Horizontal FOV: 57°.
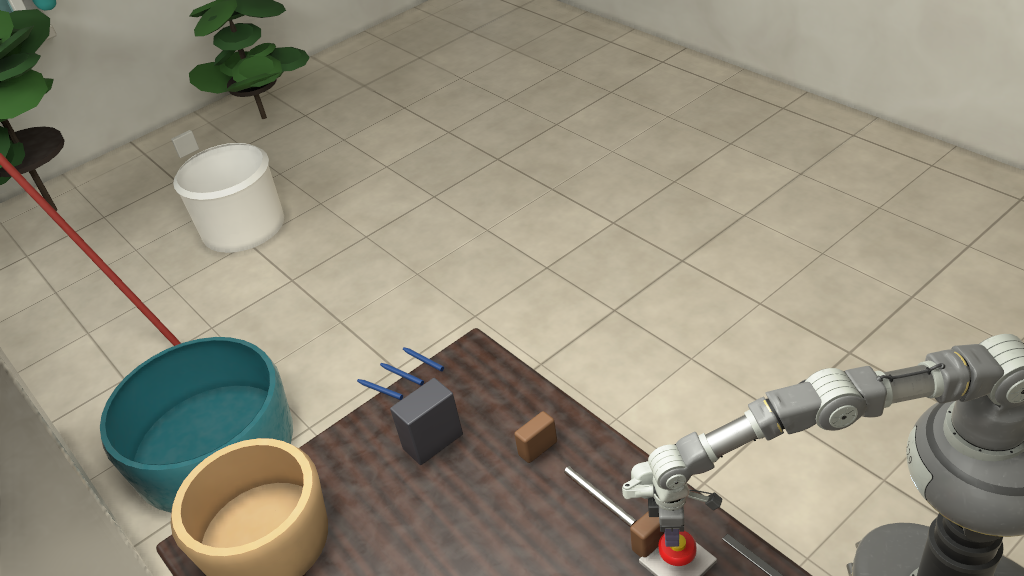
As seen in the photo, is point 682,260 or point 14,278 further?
point 14,278

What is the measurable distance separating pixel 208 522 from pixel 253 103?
3640mm

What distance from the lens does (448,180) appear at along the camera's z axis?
459.2cm

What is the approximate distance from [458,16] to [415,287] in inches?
101.53

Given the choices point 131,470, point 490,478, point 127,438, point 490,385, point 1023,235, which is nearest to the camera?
point 490,478

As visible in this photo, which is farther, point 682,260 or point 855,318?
point 682,260

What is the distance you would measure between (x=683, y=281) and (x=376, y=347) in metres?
1.269

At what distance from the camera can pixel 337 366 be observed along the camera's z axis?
12.203ft

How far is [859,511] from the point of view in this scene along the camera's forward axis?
2.937 meters

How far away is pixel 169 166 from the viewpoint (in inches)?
197.92

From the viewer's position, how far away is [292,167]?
486.3 cm

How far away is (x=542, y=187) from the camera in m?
4.448

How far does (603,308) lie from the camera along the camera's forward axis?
12.381 feet

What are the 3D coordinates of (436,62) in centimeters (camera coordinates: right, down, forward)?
(-44.2, -132.1, 552.4)

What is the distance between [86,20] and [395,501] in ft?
12.178

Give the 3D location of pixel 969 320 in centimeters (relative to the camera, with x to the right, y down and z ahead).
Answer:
(168.6, 12.0, 347.5)

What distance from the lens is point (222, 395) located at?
12.037 feet

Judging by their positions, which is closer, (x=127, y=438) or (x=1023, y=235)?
(x=127, y=438)

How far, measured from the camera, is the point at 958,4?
3926 mm

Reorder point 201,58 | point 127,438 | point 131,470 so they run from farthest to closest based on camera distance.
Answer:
point 201,58 → point 127,438 → point 131,470

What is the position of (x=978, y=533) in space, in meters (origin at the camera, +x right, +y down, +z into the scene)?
(1.045, 0.550, 2.111)

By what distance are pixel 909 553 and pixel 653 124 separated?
270.8cm

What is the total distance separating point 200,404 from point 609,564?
212.3 cm
